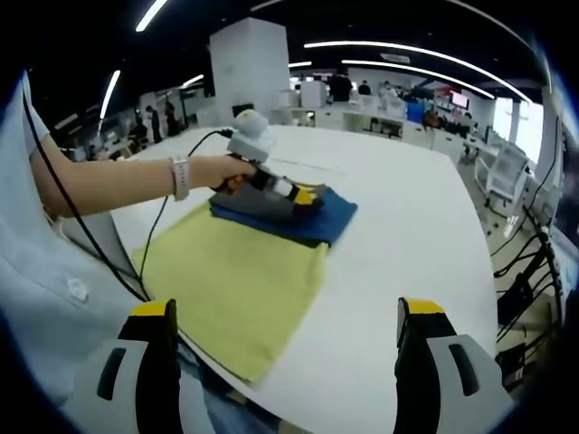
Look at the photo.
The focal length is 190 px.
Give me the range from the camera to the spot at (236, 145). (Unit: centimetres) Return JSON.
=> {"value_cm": 26.6}
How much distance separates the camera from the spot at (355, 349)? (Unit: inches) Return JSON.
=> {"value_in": 7.0}
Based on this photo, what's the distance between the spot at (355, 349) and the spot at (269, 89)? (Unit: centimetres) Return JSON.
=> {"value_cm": 348.2}
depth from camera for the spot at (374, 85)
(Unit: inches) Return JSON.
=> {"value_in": 186.1}
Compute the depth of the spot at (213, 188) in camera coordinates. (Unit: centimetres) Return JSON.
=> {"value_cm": 29.3}
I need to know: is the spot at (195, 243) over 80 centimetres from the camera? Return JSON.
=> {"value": false}
